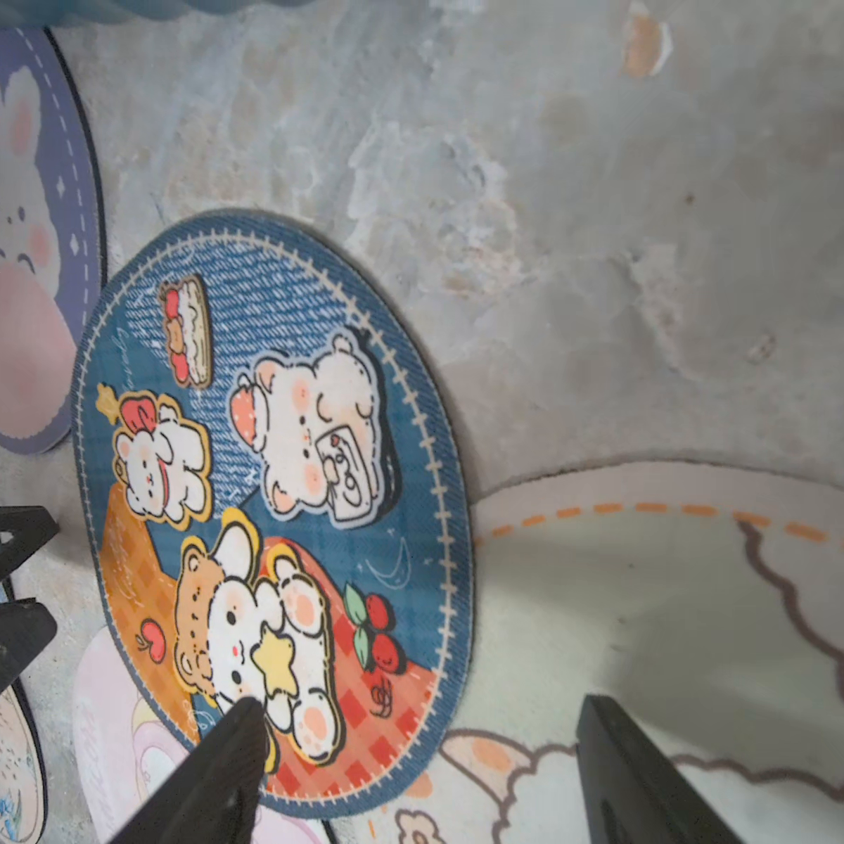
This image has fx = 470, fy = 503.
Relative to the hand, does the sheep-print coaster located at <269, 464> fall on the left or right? left
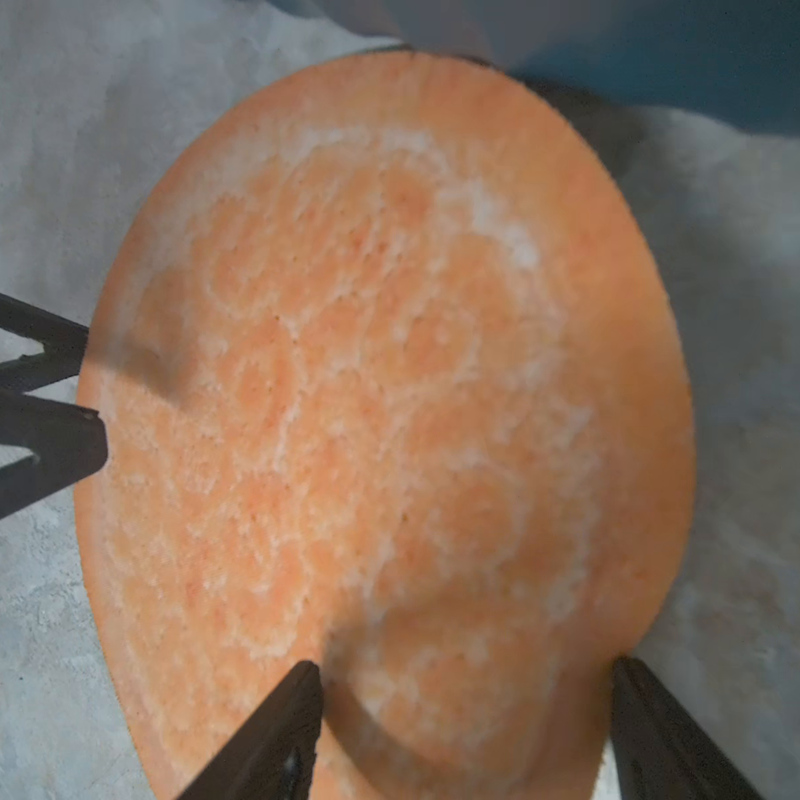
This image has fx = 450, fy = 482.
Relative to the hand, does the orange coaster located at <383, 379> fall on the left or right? left
